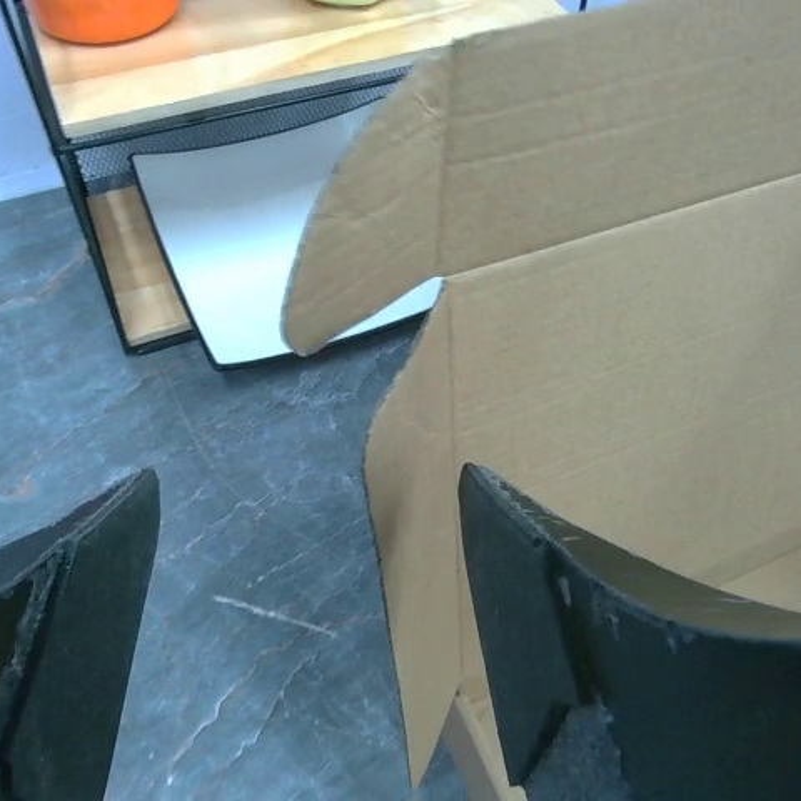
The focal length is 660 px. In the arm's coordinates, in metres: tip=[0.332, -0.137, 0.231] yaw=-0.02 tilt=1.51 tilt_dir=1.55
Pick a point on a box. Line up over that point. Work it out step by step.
Box: at (613, 179)
Going straight down, the gripper lands at: (317, 695)
Offset right in the picture ≈ 0.074 m
Offset up in the picture ≈ 0.063 m
Picture right, in the arm's axes = (cos(yaw), sin(yaw)) = (cos(-0.02), sin(-0.02)) = (1.000, -0.020)
Picture up, in the arm's axes = (-sin(yaw), cos(yaw)) = (0.020, 1.000)
Move = offset right · picture right + offset up · picture up = 0.074 · (1.000, -0.020) + 0.063 · (0.020, 1.000) = (0.075, 0.062) m
Goal = tip + move = (0.332, -0.137) + (0.075, 0.062) = (0.407, -0.075) m
Length of the move = √(0.075² + 0.062²) = 0.097 m
Lined up before the move (within 0.02 m)? 0.097 ≥ 0.02, so no
